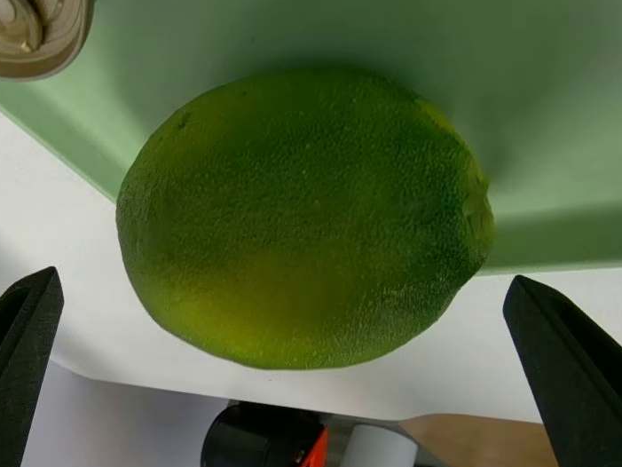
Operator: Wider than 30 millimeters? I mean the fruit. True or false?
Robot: true
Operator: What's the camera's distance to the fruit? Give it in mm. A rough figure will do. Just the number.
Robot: 98
